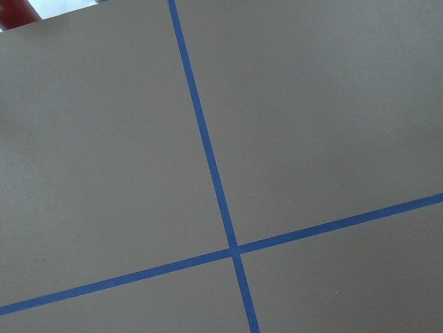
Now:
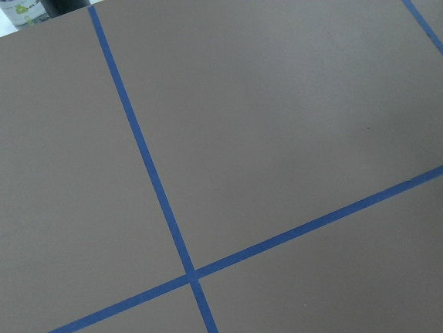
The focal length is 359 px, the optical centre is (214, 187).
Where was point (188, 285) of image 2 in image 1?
[230, 258]
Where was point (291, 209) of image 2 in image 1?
[335, 202]
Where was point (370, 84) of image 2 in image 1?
[433, 90]
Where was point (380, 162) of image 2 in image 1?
[430, 168]
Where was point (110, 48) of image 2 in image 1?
[182, 28]
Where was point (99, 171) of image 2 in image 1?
[161, 144]
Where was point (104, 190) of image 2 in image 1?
[163, 162]
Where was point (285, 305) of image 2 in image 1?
[318, 290]
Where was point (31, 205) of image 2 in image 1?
[97, 167]
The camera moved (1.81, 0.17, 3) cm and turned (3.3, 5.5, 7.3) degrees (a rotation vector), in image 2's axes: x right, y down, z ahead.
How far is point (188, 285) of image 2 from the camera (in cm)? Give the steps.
In image 1: (230, 258)
Lens distortion: small
Without the rotation = (230, 258) rotated by (-3.3, -5.5, -7.3) degrees = (206, 279)
Shift in x = 206 - 188 = 18 px
Pixels from centre = 206 - 214 = -8 px
Depth = (focal length × move right - pixels from centre × move ahead) / shift = (359 × 1.81 - (-8) × 3) / 18 = (649.79 - (-24)) / 18 = 673.79 / 18 = 37.4 cm
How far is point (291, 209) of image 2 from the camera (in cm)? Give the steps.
In image 1: (335, 202)
Lens distortion: small
Without the rotation = (335, 202) rotated by (-3.3, -5.5, -7.3) degrees = (300, 209)
Shift in x = 300 - 291 = 9 px, too small to triangulate
Depth ≈ 40.0 cm
